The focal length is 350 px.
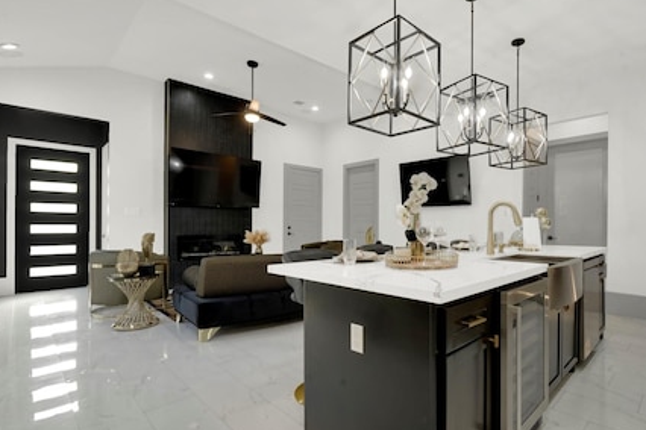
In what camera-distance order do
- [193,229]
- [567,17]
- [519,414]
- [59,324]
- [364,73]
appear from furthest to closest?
1. [193,229]
2. [364,73]
3. [59,324]
4. [567,17]
5. [519,414]

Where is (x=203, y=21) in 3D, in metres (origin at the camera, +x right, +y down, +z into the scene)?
(-1.19, -2.04, 4.09)

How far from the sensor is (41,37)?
4.65 meters

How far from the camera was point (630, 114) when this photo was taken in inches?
145

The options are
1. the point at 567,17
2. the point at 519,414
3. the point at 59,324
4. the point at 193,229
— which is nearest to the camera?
the point at 519,414

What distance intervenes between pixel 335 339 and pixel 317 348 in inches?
5.8

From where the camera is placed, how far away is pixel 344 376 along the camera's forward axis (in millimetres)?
1492

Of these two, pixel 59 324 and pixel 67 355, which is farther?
pixel 59 324

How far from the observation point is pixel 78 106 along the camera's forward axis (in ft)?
18.8

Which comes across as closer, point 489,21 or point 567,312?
point 567,312

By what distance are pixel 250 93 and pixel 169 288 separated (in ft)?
11.4

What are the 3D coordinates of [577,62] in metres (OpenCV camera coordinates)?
(2.99, -1.78, 3.77)

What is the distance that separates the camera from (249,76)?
222 inches

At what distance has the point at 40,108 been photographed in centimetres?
562

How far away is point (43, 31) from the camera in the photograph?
4.52 meters

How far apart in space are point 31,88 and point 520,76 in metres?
6.58

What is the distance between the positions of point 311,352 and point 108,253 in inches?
167

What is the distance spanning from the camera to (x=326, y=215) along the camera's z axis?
7.84 meters

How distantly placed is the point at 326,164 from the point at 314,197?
78 cm

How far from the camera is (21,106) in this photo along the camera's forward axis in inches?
218

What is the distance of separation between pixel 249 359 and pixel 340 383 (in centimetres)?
168

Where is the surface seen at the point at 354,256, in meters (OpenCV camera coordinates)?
(0.19, 0.23, 1.87)
